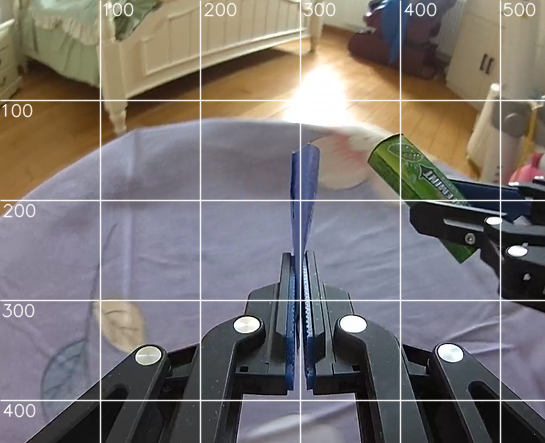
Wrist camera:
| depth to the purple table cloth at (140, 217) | 0.216 metres |
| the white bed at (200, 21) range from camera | 1.299 metres |
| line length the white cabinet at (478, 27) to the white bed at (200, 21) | 1.885 metres |
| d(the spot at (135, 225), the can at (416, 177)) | 0.188 metres |
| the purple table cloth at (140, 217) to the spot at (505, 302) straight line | 0.280 metres |
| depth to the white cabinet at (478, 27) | 1.511 metres |
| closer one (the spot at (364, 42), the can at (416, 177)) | The can at (416, 177) |
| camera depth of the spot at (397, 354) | 0.067 metres |
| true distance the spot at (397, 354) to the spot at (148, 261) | 0.170 metres |
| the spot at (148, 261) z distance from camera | 0.194 metres |
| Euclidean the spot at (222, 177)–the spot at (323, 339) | 0.189 metres |
